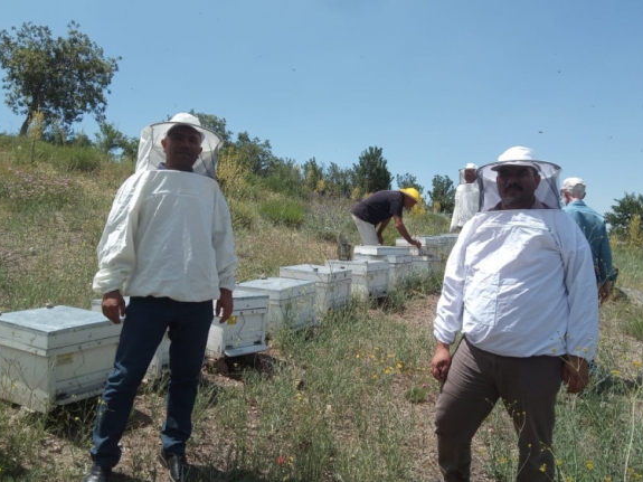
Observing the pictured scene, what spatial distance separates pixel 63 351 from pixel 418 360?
2831 millimetres

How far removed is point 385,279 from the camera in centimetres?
673

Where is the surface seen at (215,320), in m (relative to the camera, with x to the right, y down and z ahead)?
(-0.78, 0.59, 4.06)

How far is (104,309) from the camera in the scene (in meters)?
2.51

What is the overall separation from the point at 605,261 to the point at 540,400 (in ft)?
9.10

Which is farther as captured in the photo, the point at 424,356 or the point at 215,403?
the point at 424,356

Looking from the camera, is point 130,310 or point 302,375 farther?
point 302,375

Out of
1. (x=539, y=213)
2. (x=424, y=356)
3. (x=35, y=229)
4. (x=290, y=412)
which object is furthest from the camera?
(x=35, y=229)

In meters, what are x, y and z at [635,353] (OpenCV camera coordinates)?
(3.18, 1.14, 5.45)

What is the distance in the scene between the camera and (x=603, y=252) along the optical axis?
4.52m

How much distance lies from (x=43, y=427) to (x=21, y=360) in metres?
0.39

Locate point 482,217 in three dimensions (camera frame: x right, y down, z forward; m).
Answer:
(0.75, -0.11, 2.54)

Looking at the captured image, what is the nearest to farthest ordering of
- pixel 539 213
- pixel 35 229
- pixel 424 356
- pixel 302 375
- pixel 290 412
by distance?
1. pixel 539 213
2. pixel 290 412
3. pixel 302 375
4. pixel 424 356
5. pixel 35 229

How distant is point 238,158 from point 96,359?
899 cm

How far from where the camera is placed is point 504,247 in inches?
94.2

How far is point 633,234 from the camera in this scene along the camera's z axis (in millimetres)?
13537

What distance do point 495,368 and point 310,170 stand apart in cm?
1720

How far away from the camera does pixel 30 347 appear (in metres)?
2.88

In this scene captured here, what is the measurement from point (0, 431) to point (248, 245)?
6.19m

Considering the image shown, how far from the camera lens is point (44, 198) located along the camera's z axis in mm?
8747

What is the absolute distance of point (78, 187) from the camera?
9.85 m

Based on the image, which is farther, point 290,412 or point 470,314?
point 290,412

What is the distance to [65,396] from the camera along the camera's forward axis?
297 centimetres
